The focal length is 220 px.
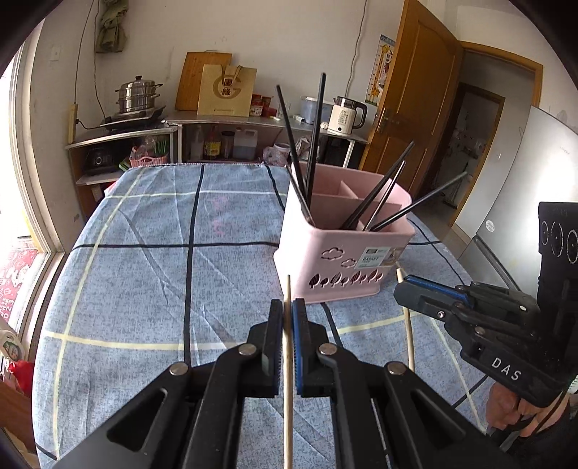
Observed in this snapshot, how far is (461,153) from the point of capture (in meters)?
2.58

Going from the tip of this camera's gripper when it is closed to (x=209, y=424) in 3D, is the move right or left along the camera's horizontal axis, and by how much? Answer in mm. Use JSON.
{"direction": "left", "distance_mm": 20}

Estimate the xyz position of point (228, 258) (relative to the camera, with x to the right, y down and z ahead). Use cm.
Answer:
(-7.7, 1.3, 29.3)

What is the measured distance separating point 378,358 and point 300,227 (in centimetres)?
17.5

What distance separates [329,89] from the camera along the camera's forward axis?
1.31 meters

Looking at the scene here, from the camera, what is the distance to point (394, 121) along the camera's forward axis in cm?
115.2

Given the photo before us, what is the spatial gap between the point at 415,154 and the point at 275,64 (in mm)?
1240

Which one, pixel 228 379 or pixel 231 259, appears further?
pixel 231 259

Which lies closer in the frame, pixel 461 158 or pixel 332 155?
pixel 332 155

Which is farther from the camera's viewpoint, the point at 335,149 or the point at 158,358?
the point at 335,149

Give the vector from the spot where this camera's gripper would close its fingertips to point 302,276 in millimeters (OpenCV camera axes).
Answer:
(19, -4, 110)

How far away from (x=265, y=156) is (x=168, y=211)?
124.2cm

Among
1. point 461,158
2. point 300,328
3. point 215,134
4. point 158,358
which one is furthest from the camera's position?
point 461,158

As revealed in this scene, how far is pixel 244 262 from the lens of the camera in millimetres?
294

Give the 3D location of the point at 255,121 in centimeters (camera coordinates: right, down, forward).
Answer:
(-16.7, -68.8, 106.2)

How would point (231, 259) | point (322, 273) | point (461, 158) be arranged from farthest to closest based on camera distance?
point (461, 158) > point (231, 259) > point (322, 273)

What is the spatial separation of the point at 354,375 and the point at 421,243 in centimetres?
45.9

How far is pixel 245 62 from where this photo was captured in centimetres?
106.8

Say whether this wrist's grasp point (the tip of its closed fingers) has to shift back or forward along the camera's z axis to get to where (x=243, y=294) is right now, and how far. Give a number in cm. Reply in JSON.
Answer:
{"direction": "forward", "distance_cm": 12.4}

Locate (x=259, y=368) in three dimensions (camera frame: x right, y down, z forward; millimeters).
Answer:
(-10, 44, 73)

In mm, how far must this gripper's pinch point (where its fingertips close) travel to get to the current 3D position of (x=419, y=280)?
98

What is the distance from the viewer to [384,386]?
0.06 meters

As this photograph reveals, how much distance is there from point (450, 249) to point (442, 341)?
228.1cm

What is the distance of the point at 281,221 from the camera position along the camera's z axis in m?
0.38

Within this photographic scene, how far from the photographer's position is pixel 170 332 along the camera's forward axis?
0.20 meters

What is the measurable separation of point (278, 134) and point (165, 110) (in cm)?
83.8

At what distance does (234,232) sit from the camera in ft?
1.10
